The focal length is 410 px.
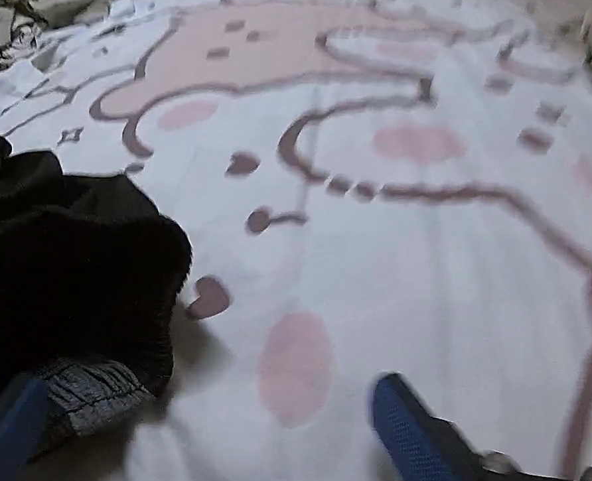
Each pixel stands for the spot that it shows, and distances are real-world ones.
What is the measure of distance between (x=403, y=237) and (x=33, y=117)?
1.263 feet

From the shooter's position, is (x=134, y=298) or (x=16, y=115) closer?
(x=134, y=298)

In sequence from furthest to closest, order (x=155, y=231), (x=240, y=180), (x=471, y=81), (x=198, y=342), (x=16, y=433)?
1. (x=471, y=81)
2. (x=240, y=180)
3. (x=198, y=342)
4. (x=155, y=231)
5. (x=16, y=433)

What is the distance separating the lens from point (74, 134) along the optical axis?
306mm

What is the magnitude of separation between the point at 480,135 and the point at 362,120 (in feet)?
0.271

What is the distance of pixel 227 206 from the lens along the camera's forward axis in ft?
0.720

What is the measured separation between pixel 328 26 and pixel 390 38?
0.078 m

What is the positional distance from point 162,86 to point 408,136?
0.738 ft

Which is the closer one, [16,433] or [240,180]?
[16,433]

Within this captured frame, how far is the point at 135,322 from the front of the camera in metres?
0.136

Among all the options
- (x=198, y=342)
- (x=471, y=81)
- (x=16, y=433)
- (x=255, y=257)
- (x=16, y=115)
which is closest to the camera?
(x=16, y=433)

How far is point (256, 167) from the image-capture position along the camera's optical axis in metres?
0.240

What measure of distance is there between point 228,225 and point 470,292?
124mm

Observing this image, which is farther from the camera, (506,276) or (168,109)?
(168,109)

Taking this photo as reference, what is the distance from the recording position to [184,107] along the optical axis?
1.008 feet

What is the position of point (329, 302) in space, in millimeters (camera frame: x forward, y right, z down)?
(172, 15, 26)

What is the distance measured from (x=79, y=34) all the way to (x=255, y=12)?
0.271 m

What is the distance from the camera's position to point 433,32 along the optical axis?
0.386 m

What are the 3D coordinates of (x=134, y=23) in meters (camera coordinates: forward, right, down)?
(0.516, -0.224, -0.331)

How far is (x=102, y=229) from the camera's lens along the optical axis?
117mm

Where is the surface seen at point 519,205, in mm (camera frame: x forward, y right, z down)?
(204, 126, -20)

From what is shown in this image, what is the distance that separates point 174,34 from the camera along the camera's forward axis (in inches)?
17.70

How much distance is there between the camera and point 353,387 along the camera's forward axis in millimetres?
145
